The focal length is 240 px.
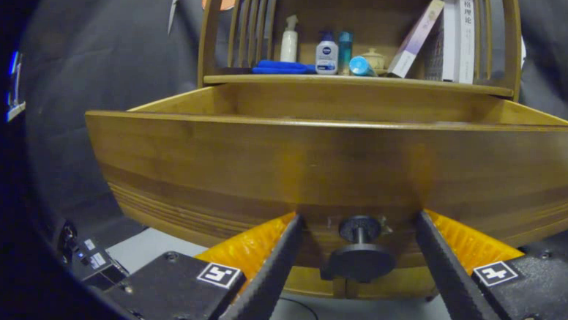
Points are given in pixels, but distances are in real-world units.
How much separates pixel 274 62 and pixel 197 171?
46.7 cm

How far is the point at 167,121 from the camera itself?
6.02 inches

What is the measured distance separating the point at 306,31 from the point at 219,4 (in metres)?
0.343

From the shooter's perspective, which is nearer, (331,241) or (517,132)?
(517,132)

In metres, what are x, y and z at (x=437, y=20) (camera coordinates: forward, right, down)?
(0.394, 0.346, -0.386)

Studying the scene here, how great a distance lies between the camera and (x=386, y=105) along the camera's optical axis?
0.364 metres

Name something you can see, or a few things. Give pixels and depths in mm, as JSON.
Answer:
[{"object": "small white bottle", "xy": [326, 57], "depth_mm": 587}, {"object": "blue cloth", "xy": [281, 67], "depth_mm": 536}, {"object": "white spray bottle", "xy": [289, 40], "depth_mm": 591}, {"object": "wooden drawer", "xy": [354, 166], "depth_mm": 131}, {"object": "countertop", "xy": [443, 85], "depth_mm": 285}]

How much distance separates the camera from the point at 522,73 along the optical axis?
23.32 inches

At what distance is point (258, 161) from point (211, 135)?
0.116ft

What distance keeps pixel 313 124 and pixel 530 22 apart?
4.031ft

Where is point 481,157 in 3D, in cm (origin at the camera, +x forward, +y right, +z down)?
(10.8, 11.6, 0.2)

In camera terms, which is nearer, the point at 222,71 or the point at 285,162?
the point at 285,162

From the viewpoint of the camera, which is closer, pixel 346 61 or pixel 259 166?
pixel 259 166

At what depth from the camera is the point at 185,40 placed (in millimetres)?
997

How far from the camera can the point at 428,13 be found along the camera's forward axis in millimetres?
357

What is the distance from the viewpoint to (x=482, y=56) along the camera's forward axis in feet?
1.061

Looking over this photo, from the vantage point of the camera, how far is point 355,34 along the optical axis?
57.2 centimetres

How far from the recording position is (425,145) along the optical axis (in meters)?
0.114
